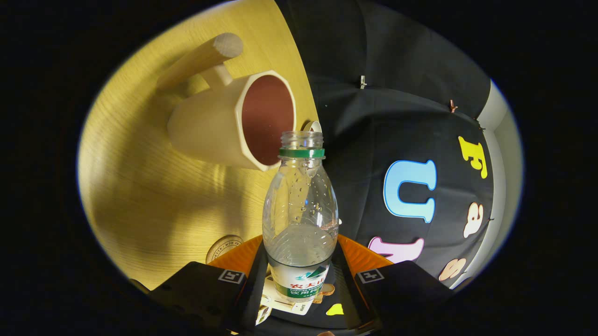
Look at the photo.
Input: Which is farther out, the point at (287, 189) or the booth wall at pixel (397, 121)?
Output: The booth wall at pixel (397, 121)
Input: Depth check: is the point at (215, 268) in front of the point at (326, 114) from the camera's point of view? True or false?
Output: True
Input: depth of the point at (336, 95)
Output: 32.0 inches
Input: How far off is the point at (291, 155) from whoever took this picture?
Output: 3.7 inches
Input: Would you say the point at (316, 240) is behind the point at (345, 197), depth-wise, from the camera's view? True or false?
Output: False
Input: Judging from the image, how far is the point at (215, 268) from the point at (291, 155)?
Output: 3.8 inches
